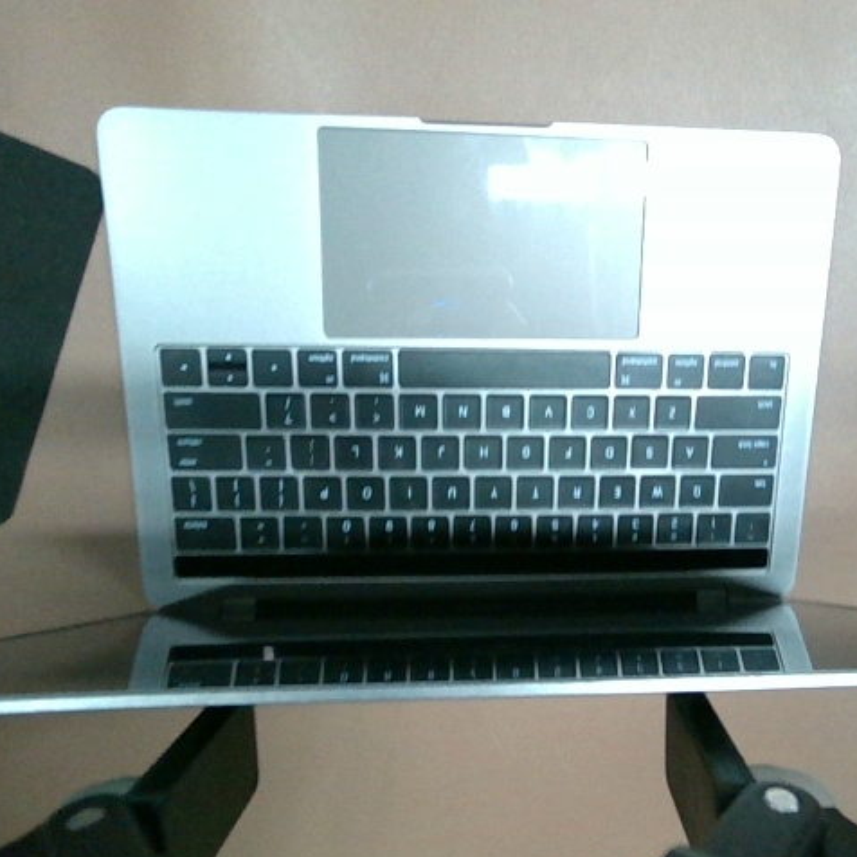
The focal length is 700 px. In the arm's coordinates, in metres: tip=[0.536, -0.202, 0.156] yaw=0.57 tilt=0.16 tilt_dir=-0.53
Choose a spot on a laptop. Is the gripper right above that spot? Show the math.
Laptop: at (467, 342)
Where the gripper would land: (460, 502)
Gap right in the picture ~ 0.005 m
Gap up in the picture ~ 0.071 m
Picture right, in the arm's axes = (cos(yaw), sin(yaw)) = (cos(0.57), sin(0.57)) = (0.842, 0.540)
Picture up, in the arm's axes = (-sin(yaw), cos(yaw)) = (-0.540, 0.842)
Move = gap right * picture right + gap up * picture up = 0.005 * (0.842, 0.540) + 0.071 * (-0.540, 0.842) = (-0.034, 0.062) m
New position = tip + move = (0.536, -0.202) + (-0.034, 0.062) = (0.502, -0.140) m
Distance to move = sqrt((-0.034)**2 + 0.062**2) = 0.071 m
Lined up (within 0.02 m)? 0.071 >= 0.02, so no
